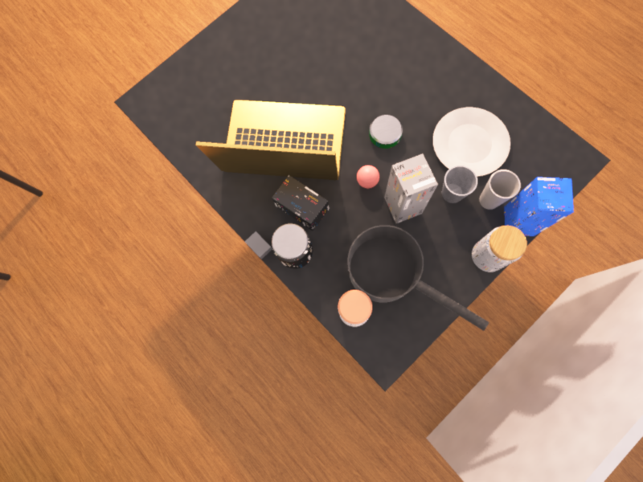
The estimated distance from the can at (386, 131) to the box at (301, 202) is 30 centimeters.
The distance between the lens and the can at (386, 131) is 110 centimeters.
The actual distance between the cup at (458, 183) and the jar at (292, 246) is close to 46 centimeters.
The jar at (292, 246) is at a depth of 96 centimeters.
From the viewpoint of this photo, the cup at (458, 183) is 108 centimeters away.
